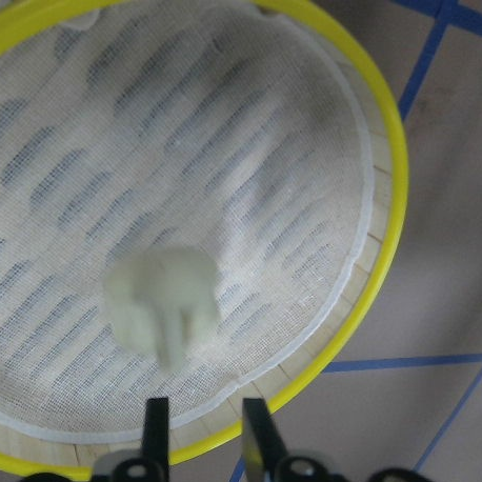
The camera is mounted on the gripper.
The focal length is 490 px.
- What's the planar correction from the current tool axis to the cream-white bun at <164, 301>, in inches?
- left 0.6 in, up 1.2 in
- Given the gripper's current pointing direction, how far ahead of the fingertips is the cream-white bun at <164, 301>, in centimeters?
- 6.3 cm
